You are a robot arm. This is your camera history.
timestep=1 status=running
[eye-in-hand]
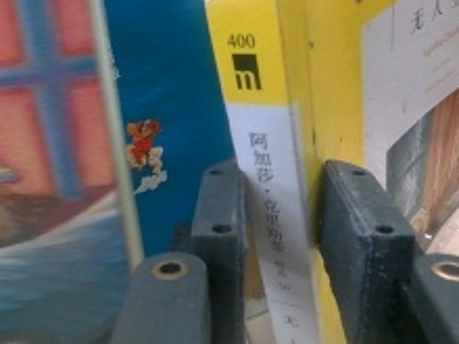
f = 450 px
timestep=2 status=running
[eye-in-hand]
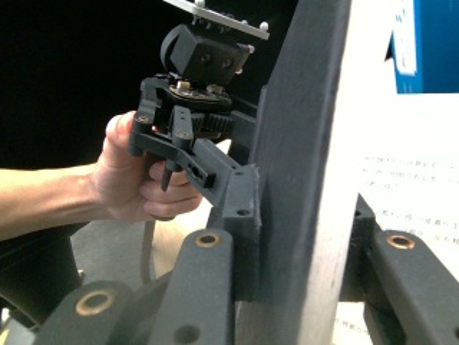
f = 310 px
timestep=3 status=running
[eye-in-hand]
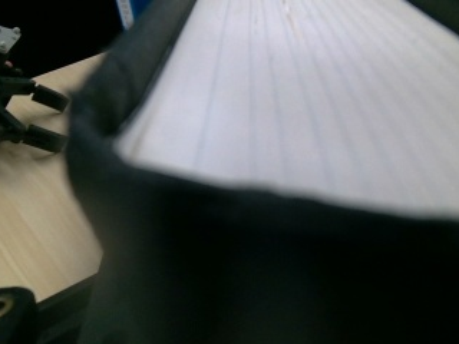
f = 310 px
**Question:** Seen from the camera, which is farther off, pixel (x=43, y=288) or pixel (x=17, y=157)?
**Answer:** I think pixel (x=17, y=157).

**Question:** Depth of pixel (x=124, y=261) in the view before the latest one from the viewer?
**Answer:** I'd estimate 58.9 inches.

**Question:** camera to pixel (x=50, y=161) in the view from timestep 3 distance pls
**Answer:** I'd estimate 13.9 inches.

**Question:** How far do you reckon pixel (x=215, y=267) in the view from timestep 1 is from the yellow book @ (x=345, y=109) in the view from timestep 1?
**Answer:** They're about 1.9 inches apart.

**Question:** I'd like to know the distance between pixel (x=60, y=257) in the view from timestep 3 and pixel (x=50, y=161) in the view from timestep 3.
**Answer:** I get 5.5 inches.

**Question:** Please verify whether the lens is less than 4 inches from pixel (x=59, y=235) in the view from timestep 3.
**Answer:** no

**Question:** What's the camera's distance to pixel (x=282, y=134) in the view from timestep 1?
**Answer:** 3.4 inches or so.

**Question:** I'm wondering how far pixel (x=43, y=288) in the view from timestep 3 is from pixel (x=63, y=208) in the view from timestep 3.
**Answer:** About 3.3 inches apart.

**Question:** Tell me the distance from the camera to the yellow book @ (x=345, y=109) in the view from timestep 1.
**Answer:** About 4.0 inches.

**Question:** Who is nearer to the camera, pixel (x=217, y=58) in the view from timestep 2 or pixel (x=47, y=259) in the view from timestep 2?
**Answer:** The closer one is pixel (x=217, y=58) in the view from timestep 2.

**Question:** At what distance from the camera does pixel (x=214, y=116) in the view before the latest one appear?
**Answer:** 9.0 inches from the camera.

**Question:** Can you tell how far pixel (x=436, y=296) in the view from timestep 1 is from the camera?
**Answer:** It's 2.5 inches away.

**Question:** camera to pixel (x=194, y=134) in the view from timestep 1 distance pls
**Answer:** 8.5 inches.

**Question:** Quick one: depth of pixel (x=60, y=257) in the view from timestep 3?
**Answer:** 10.2 inches.

